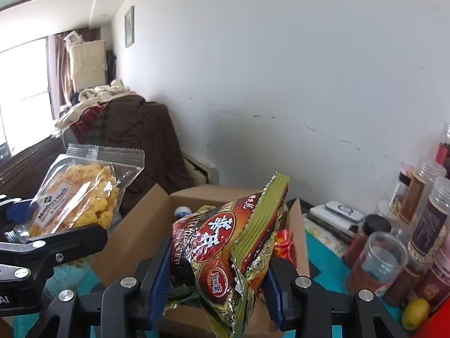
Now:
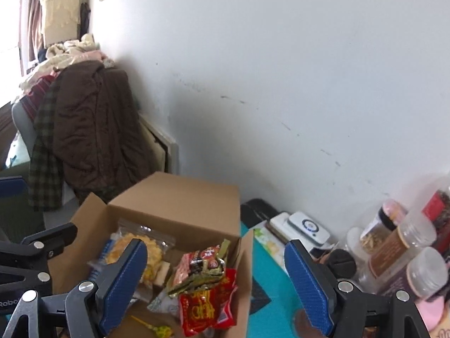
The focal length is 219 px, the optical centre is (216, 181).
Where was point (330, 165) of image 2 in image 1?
[352, 151]
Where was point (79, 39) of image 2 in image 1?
[109, 84]
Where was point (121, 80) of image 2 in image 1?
[163, 112]
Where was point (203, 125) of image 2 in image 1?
[240, 144]
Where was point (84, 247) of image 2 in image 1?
[150, 226]
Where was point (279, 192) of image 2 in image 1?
[313, 188]
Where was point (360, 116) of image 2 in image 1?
[366, 104]
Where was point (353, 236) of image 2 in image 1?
[383, 205]
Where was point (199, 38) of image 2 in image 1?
[228, 70]
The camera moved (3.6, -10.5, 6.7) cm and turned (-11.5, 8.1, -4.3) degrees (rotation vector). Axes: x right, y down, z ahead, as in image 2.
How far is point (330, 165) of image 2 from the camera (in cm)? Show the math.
Same point in image 1: (352, 151)
Lens distortion: too large to triangulate
Estimated depth ≈ 38.4 cm
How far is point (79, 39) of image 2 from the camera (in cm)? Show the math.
Same point in image 1: (109, 84)
Lens distortion: too large to triangulate
Estimated depth ≈ 183.1 cm
